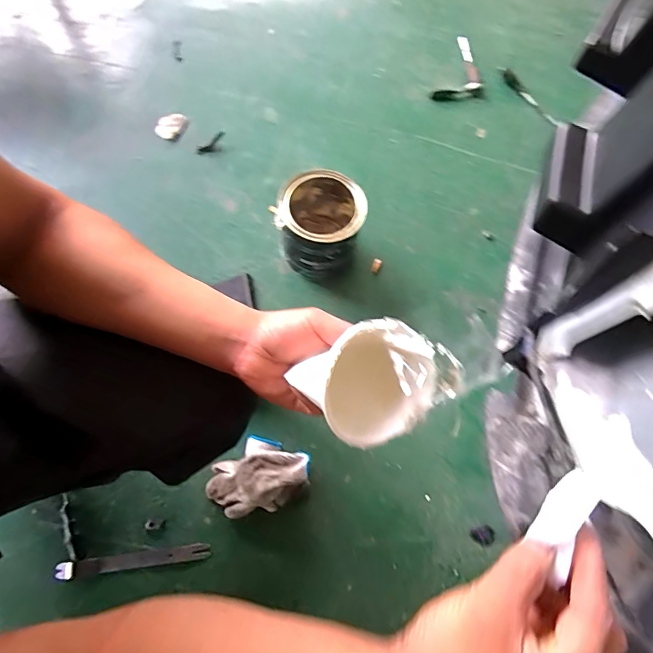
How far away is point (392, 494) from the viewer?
748mm

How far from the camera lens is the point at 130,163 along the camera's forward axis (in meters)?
0.980

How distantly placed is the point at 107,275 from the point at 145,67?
101.8 centimetres

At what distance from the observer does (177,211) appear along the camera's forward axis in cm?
94.0

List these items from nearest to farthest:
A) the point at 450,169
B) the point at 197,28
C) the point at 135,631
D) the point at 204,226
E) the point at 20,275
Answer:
the point at 135,631 < the point at 20,275 < the point at 204,226 < the point at 450,169 < the point at 197,28

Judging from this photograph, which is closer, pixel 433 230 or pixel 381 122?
pixel 433 230

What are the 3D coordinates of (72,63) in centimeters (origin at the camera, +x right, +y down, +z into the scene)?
(-67.0, -69.3, 110.9)

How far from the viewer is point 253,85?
108.5 cm

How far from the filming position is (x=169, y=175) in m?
0.963

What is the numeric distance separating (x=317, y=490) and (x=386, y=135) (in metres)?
0.858

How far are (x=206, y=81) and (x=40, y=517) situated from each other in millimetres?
1036

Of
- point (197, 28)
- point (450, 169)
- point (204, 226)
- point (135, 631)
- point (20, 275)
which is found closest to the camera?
point (135, 631)

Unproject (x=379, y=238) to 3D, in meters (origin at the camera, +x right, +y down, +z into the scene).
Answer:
(0.119, -0.196, 0.937)

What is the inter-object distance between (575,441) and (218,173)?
87.7 centimetres

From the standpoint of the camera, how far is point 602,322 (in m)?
0.339

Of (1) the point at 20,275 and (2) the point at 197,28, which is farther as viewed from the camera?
(2) the point at 197,28

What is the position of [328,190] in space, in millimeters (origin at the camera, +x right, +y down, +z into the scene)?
(3, -279, 861)

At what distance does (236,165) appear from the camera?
97.9cm

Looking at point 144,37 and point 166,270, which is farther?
point 144,37

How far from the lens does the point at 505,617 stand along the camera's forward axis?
24.5 cm

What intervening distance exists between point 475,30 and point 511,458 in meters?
1.233

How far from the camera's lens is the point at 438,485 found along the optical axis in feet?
2.511

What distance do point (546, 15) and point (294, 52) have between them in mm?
805
